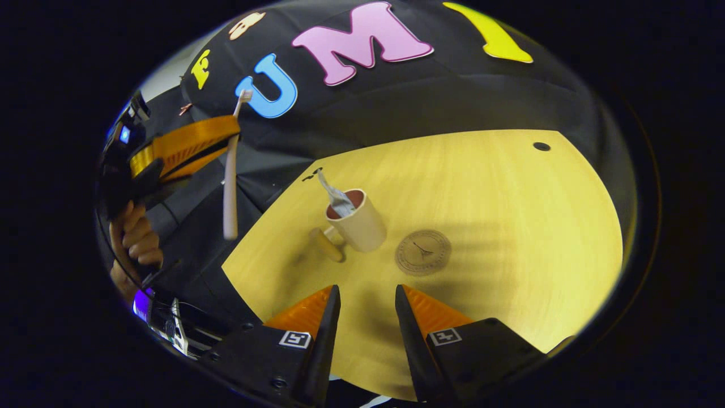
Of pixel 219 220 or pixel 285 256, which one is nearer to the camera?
pixel 285 256

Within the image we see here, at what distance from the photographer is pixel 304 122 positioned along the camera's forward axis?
64.8 centimetres

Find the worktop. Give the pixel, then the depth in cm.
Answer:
[510,226], 22.6 cm

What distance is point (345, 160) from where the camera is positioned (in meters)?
0.770

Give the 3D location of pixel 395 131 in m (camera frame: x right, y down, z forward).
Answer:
(0.119, -0.328, 0.614)

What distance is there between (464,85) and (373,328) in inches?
27.44

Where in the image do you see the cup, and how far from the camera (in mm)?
[356,225], 283 mm

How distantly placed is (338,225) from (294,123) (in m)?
0.633

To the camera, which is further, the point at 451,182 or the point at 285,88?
the point at 285,88

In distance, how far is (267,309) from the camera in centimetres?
31.1

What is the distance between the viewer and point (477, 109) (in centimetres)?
41.8

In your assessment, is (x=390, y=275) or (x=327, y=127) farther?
(x=327, y=127)

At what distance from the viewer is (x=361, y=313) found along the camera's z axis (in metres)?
0.237

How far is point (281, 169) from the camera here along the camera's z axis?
0.913 meters

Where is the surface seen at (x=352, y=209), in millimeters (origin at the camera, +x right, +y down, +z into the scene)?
(-17, 1, 285)

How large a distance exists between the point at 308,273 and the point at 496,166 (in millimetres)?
510

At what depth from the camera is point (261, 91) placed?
0.495 metres

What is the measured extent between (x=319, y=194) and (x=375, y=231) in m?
0.368

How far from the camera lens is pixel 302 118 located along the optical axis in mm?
630
